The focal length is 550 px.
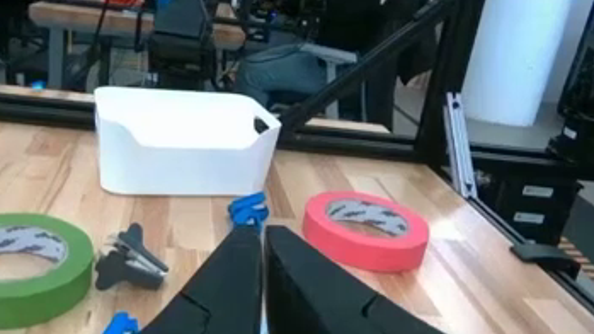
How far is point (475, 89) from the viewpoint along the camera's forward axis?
4.460m

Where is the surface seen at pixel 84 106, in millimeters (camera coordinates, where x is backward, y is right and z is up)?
(-761, -308, 87)

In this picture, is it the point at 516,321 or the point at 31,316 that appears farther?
the point at 516,321

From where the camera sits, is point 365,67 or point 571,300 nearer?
point 571,300

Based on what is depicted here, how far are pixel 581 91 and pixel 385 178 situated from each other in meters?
0.346

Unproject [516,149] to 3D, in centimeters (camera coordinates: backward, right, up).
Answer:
(-90.7, 33.2, 2.8)

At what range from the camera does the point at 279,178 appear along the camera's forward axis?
0.677m

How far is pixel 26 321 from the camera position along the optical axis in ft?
1.117

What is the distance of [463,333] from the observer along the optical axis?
0.442 metres

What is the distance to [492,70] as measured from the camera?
14.398 ft

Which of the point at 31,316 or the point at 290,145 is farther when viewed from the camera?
the point at 290,145

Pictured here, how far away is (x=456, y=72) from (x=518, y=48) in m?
3.849

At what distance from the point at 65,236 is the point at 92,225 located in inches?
2.73

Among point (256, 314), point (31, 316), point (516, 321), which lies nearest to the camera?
point (256, 314)

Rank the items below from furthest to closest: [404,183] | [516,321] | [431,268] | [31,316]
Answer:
[404,183], [431,268], [516,321], [31,316]

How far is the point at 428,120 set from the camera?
815 mm

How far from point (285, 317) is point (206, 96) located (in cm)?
60.2

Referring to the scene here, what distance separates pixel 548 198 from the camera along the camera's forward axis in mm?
876

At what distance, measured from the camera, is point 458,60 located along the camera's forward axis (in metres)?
0.783

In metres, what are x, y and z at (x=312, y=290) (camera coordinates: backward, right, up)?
(-0.078, 0.002, -0.017)

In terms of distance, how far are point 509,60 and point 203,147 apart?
4202 millimetres

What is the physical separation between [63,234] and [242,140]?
292mm

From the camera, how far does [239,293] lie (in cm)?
7.5
